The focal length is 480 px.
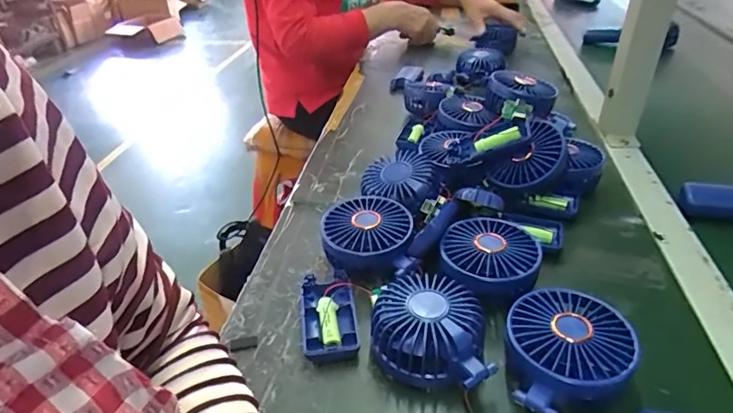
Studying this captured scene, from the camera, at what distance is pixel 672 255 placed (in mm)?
471

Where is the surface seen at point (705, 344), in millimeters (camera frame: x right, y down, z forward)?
(269, 109, 383)

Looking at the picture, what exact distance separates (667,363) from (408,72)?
630 mm

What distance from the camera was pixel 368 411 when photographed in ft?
1.151

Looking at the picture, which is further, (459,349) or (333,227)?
(333,227)

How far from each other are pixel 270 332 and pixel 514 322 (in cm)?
20.0

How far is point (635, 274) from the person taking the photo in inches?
17.61

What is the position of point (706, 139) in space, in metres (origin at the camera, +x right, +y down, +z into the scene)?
(0.731, -0.143, 1.039)

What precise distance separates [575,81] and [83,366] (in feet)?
2.871

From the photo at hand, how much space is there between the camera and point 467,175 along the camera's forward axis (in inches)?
21.77

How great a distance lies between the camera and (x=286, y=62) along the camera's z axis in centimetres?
101.2

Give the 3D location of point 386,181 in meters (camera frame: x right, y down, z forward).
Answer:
(0.022, -0.027, 0.521)

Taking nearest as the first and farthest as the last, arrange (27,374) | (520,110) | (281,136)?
(27,374) < (520,110) < (281,136)

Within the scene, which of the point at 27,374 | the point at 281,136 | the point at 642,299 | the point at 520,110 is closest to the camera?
the point at 27,374

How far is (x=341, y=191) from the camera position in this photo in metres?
0.583

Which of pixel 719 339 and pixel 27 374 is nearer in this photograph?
pixel 27 374

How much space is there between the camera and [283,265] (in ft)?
1.576

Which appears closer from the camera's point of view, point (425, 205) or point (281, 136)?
point (425, 205)

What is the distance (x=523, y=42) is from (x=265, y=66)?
1.805 feet

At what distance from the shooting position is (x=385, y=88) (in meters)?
0.842

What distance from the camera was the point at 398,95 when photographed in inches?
32.01

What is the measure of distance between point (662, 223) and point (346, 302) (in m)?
0.346

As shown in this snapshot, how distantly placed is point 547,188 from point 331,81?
58.0 centimetres
